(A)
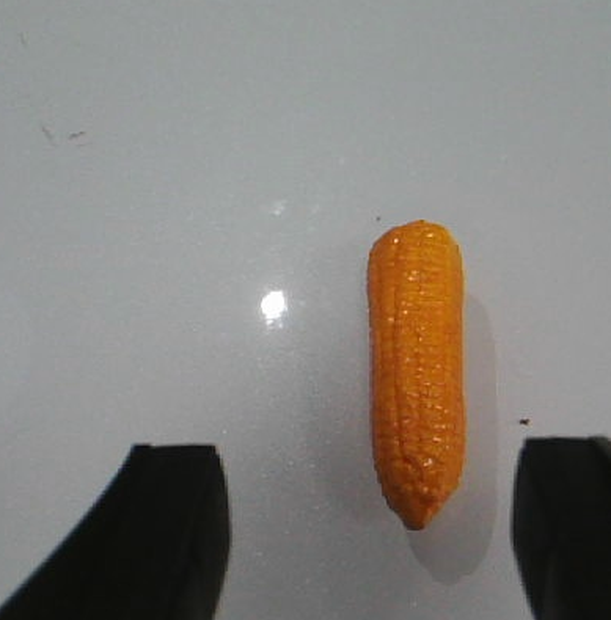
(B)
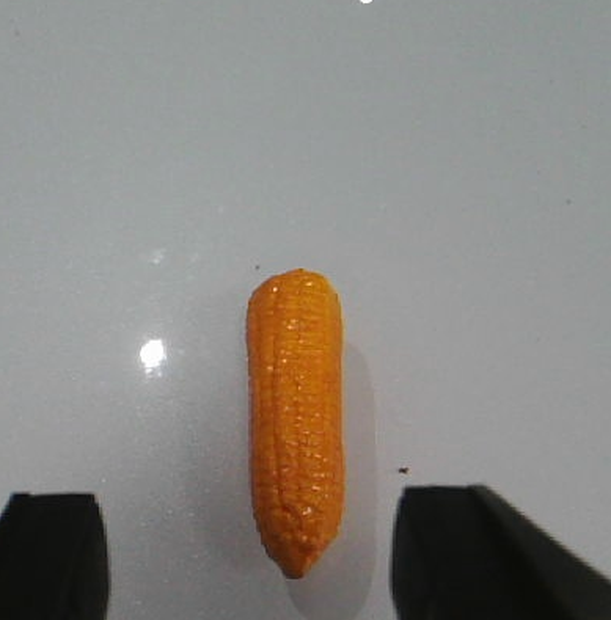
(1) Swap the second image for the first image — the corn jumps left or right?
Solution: right
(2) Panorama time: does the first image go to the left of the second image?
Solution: yes
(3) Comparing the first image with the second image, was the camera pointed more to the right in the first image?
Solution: no
